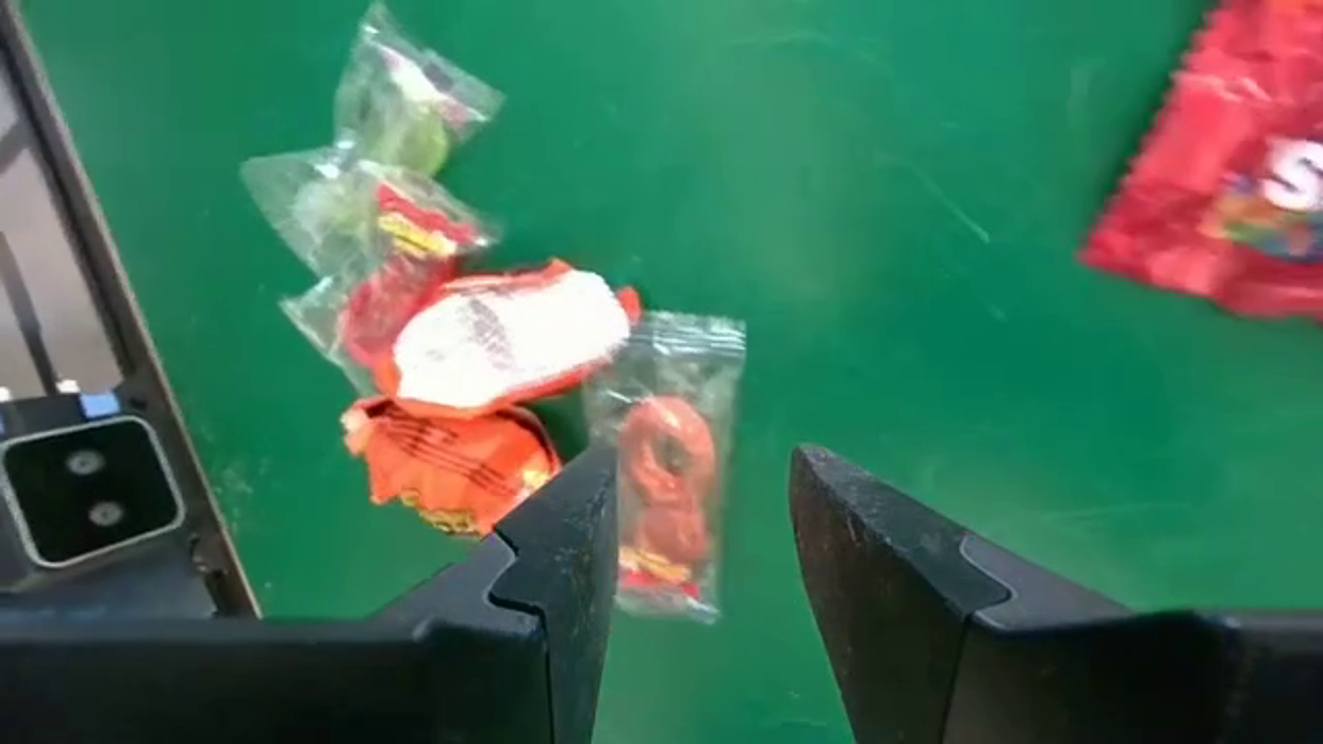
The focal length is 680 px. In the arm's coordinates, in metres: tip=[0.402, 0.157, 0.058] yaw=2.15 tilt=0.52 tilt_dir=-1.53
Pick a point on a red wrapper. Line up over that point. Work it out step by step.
Red wrapper: pixel (1210, 226)
Where the gripper would land: (804, 423)
Error right in the picture: about 0.073 m
Error up in the picture: about 0.043 m
Picture right, in the arm's axes = (cos(yaw), sin(yaw)) = (cos(2.15), sin(2.15)) = (-0.547, 0.837)
Picture up, in the arm's axes = (-sin(yaw), cos(yaw)) = (-0.837, -0.547)
Move = error right * picture right + error up * picture up = 0.073 * (-0.547, 0.837) + 0.043 * (-0.837, -0.547) = (-0.076, 0.038) m
Target = tip + move = (0.402, 0.157) + (-0.076, 0.038) = (0.326, 0.195) m
Length of the move = sqrt((-0.076)^2 + 0.038^2) = 0.085 m
Lined up before the move (within 0.02 m)? 0.085 >= 0.02, so no
